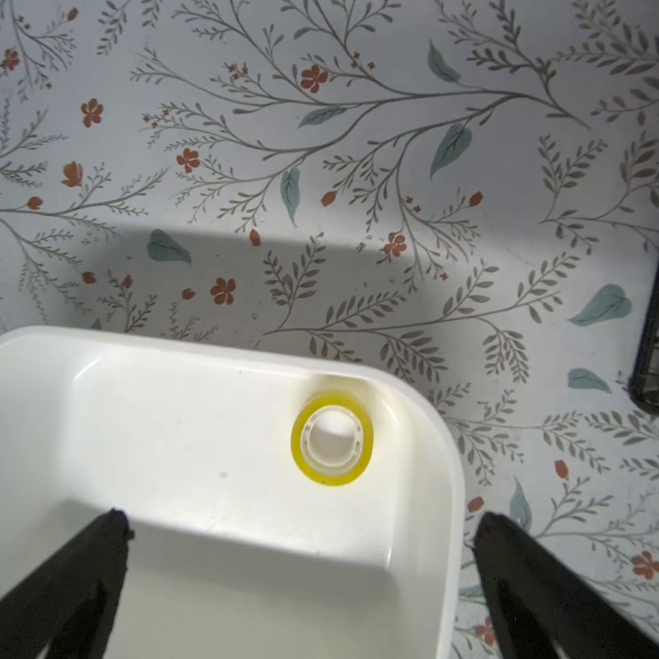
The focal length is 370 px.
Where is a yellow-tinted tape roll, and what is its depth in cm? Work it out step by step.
Location: (327, 399)
Opposite edges: (291, 438), (373, 438)
Apparent size = 373 - 291 = 82 px
Actual size: about 4.5 cm
Depth = focal length * actual size / apparent size = 370 * 4.5 / 82 = 20.3 cm
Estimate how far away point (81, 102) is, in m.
0.241
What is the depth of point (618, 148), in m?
0.203
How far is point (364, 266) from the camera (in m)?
0.221
